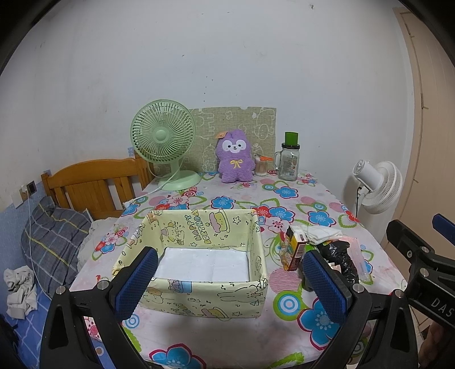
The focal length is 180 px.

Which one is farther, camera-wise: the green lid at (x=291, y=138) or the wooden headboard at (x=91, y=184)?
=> I think the wooden headboard.
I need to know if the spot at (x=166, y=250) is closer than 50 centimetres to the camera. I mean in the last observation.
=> yes
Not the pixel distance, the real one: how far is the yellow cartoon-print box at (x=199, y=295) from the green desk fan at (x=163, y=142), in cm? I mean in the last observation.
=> It comes to 45.3 centimetres.
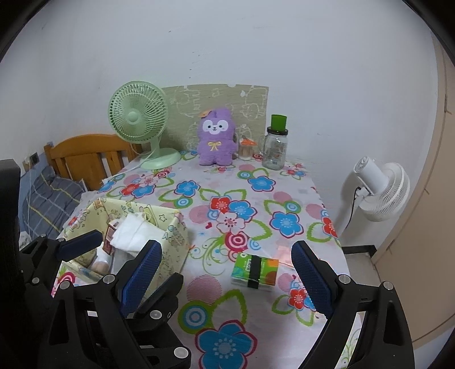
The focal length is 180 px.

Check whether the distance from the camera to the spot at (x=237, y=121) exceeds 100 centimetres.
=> no
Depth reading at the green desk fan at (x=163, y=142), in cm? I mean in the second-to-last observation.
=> Estimated at 48.8 centimetres.
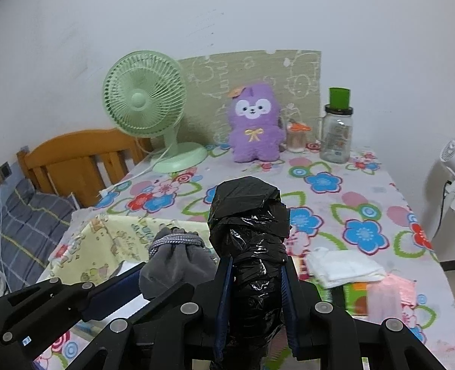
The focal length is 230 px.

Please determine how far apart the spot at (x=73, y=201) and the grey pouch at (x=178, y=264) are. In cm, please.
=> Roughly 105.6 centimetres.
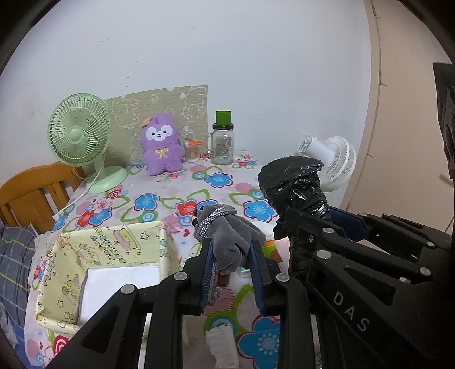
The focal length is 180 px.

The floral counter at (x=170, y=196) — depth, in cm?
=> About 44.2 centimetres from the camera.
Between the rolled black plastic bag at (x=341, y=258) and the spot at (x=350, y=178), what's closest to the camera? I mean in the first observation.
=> I'd say the rolled black plastic bag at (x=341, y=258).
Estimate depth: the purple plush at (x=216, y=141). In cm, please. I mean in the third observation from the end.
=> Somewhere near 57.8 centimetres.
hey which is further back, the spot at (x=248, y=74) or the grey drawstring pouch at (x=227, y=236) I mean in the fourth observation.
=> The spot at (x=248, y=74) is the more distant one.
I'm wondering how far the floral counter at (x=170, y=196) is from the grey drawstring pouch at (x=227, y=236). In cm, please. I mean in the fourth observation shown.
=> Around 36.0 centimetres, point to point.
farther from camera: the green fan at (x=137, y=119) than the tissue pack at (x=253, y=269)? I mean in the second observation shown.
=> yes
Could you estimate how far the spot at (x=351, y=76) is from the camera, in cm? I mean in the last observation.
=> Depth: 64.5 centimetres.
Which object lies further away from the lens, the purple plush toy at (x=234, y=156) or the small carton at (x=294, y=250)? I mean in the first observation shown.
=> Looks like the purple plush toy.
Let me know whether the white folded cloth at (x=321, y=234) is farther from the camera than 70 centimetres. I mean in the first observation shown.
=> no
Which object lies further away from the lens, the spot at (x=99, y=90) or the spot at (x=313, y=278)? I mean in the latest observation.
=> the spot at (x=99, y=90)
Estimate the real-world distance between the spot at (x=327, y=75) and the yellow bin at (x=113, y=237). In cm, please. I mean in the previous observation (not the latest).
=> approx 63.2 centimetres
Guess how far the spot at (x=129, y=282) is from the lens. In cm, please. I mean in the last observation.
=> It's roughly 22.4 centimetres from the lens.
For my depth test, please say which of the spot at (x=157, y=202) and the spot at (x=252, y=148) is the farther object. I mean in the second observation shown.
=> the spot at (x=252, y=148)
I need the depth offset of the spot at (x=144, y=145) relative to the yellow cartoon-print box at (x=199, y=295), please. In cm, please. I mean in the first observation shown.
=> Around 31.7 centimetres, I think.
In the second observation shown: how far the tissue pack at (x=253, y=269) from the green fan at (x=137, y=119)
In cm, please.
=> About 50.4 centimetres apart.
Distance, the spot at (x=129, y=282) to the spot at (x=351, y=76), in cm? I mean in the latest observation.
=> approx 130.2 centimetres
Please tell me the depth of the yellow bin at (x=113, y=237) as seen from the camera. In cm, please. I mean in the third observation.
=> About 30.4 centimetres from the camera.
